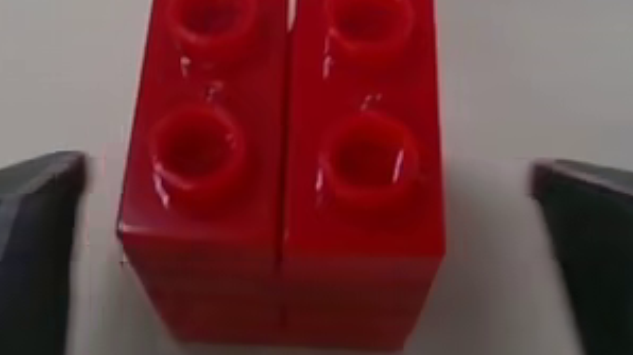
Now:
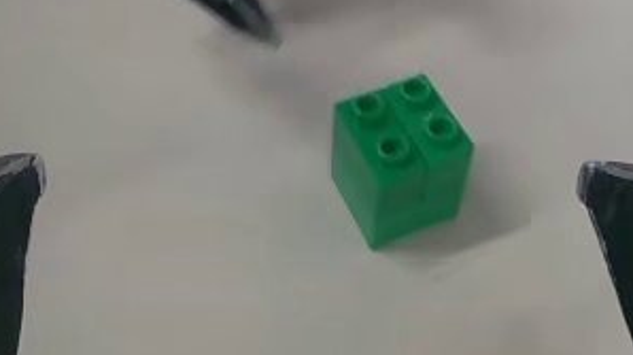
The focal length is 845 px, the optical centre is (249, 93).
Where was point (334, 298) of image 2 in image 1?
out of view
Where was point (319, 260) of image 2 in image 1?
out of view
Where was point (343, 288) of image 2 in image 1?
out of view
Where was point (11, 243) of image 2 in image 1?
on the gripper
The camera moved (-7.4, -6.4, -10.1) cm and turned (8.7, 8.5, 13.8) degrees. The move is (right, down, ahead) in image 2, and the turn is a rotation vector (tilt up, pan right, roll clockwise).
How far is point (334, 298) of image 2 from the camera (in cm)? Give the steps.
Match in image 1: out of view, so can't triangulate
Estimated depth ≈ 24.9 cm
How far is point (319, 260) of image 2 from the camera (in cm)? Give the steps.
Match in image 1: out of view, so can't triangulate
Estimated depth ≈ 25.7 cm
